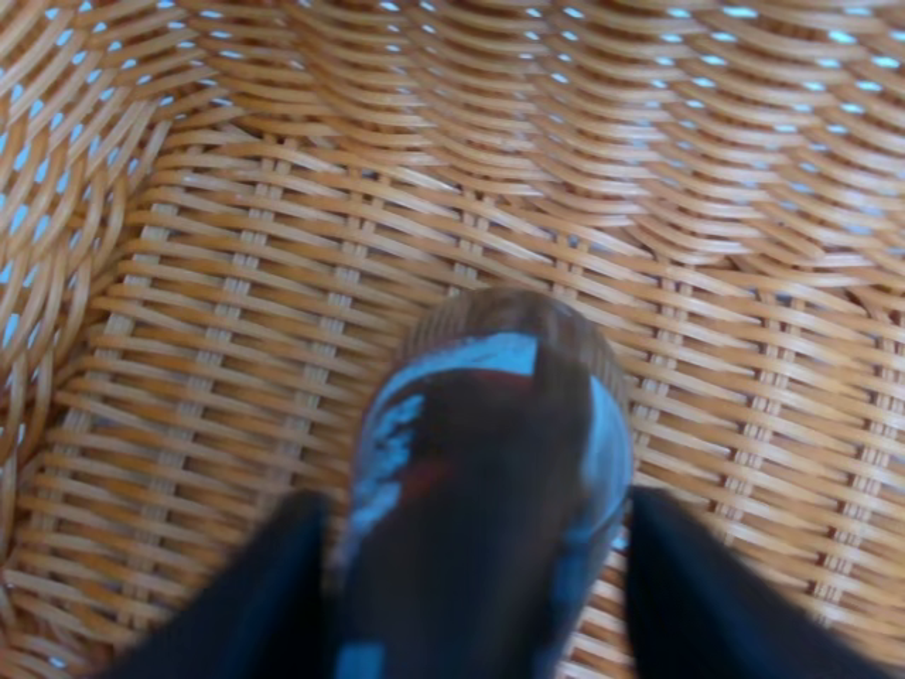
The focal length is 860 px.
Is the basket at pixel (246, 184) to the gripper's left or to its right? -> Looks like left.
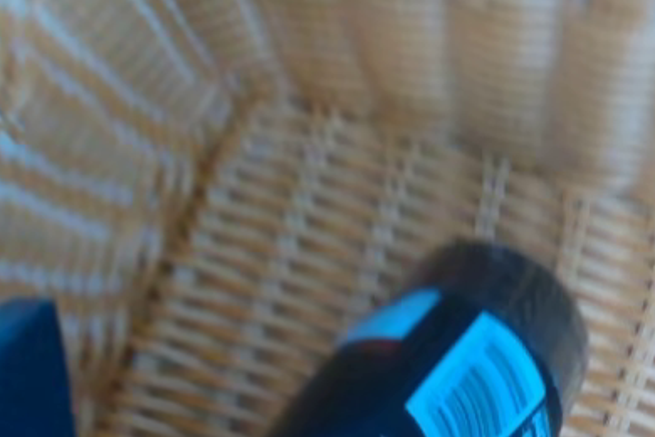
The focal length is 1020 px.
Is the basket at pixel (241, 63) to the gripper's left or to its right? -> Looks like left.
